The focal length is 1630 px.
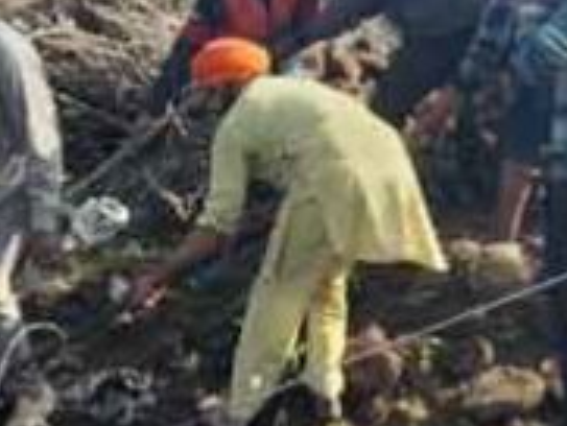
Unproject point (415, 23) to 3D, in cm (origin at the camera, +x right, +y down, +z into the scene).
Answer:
(50, -72, 625)

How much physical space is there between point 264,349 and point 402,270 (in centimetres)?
116

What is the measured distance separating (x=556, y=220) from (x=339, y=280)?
70 cm

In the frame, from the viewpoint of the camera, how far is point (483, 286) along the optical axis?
5.69m

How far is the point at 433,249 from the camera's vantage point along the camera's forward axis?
4.90 metres

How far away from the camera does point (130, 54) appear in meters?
8.07

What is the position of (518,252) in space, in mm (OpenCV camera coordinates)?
(819, 137, 5729)

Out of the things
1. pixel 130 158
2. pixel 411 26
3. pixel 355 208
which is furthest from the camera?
pixel 130 158

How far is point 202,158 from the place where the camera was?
7175mm

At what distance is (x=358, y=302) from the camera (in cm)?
595

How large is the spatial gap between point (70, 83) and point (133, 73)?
0.34 m

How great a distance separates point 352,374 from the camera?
17.7 feet

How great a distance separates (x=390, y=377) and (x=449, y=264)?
71cm

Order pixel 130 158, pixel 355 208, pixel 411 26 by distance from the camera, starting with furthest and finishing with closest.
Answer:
pixel 130 158
pixel 411 26
pixel 355 208

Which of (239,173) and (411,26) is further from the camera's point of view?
(411,26)

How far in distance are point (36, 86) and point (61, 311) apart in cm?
147

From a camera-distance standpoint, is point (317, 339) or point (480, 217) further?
point (480, 217)

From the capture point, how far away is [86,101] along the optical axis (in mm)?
8034

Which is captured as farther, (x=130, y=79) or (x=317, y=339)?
(x=130, y=79)

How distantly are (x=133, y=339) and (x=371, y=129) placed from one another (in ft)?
4.91

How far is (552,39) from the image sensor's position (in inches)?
182

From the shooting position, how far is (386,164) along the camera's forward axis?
191 inches

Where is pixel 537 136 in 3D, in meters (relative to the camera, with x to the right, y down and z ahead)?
(0.89, -0.27, 5.79)
